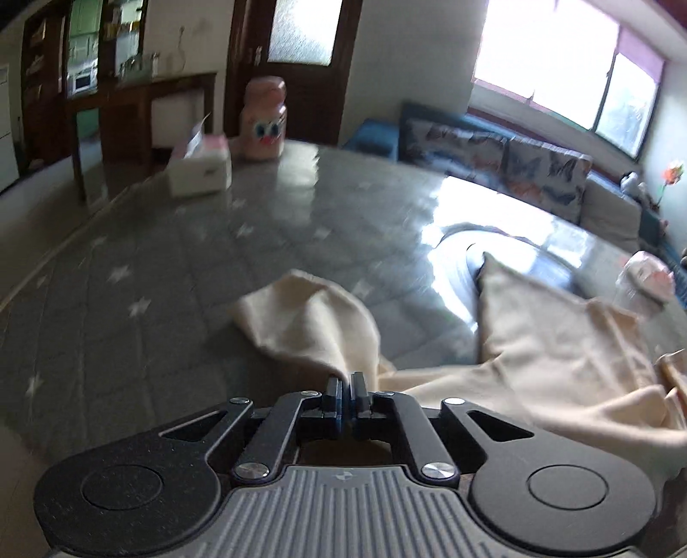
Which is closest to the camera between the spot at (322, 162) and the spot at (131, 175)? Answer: The spot at (322, 162).
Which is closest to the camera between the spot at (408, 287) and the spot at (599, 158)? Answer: The spot at (408, 287).
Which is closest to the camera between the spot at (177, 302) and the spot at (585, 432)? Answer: The spot at (585, 432).
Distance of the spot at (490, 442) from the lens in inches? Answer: 2.6 in.
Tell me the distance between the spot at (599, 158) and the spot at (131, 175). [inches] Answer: 157.8 in.
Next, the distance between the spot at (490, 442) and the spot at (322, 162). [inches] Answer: 23.2 in.
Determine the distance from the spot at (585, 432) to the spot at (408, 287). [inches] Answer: 8.7 in.
